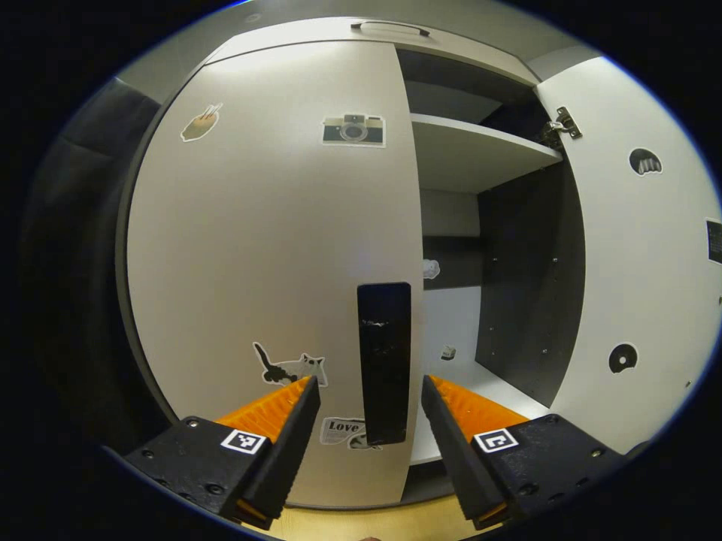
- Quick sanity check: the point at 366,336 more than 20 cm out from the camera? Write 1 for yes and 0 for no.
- 0
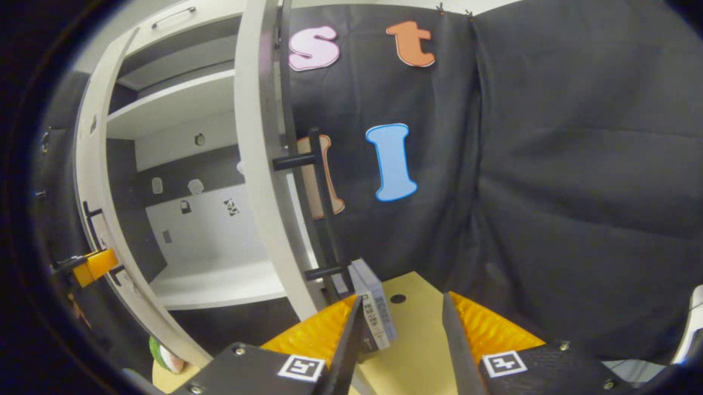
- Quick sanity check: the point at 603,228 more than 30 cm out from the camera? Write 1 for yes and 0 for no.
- 1
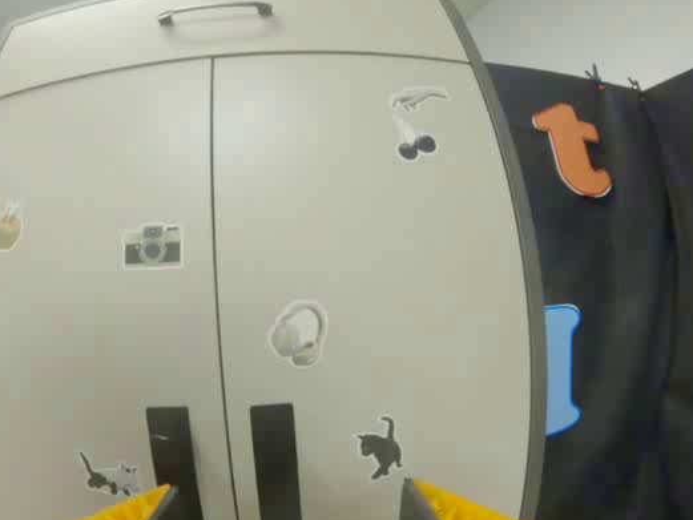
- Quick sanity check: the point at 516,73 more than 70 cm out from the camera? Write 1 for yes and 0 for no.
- 1
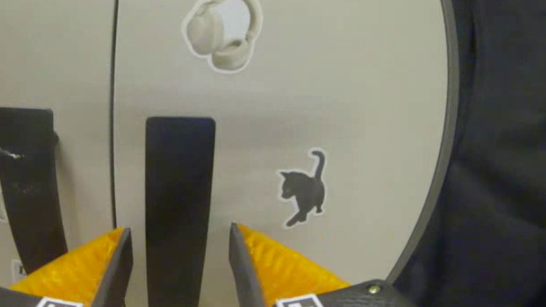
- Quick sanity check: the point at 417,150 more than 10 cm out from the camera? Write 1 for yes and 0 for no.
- 1
